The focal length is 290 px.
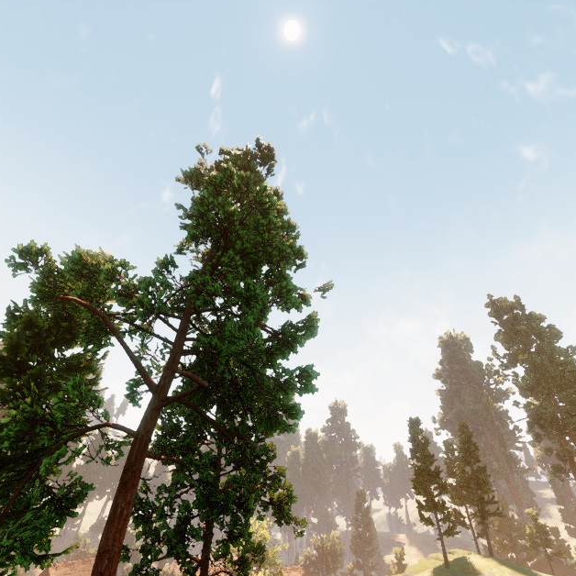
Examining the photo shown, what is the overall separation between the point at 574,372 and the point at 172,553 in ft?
206

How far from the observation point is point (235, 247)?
17434mm

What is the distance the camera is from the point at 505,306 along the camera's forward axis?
58208 mm

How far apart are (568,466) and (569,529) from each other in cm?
1471

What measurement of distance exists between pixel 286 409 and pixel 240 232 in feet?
33.1

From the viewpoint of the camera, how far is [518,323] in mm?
54829

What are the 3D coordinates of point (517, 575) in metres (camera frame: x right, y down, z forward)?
(26.08, 32.67, 33.42)

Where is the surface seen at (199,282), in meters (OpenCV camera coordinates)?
(-4.67, -0.29, 15.39)

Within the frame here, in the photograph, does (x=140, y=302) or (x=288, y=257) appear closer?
(x=140, y=302)

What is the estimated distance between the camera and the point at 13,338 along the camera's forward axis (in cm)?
1603

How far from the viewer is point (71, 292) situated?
55.9 ft

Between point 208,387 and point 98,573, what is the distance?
30.6ft

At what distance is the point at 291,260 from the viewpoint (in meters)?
18.0

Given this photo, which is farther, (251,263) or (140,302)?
(251,263)

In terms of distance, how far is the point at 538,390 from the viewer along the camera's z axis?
50.0 meters

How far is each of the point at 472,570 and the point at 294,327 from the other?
135 ft

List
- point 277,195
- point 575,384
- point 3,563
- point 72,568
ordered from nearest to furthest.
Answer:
point 3,563 → point 277,195 → point 575,384 → point 72,568

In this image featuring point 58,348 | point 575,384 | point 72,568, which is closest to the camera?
point 58,348

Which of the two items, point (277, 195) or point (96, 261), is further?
point (277, 195)

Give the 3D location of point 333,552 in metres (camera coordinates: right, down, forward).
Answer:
(10.81, 63.71, 70.75)

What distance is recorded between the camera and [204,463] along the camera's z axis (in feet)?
59.0

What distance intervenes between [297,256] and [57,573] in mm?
82808

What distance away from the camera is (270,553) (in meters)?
54.0
